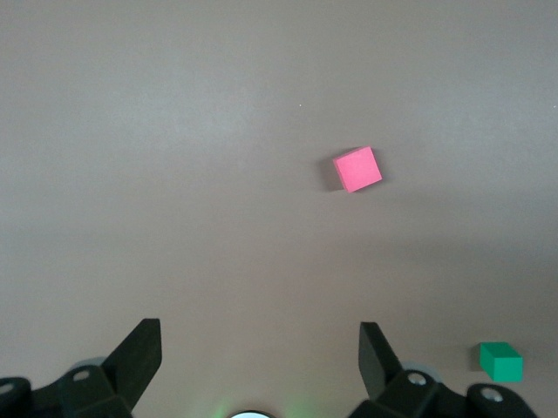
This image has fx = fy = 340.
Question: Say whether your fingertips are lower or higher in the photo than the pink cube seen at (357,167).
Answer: Lower

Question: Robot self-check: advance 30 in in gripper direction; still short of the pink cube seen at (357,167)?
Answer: No

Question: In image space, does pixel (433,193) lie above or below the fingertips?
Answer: Above

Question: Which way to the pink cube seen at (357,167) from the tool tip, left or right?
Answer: Right

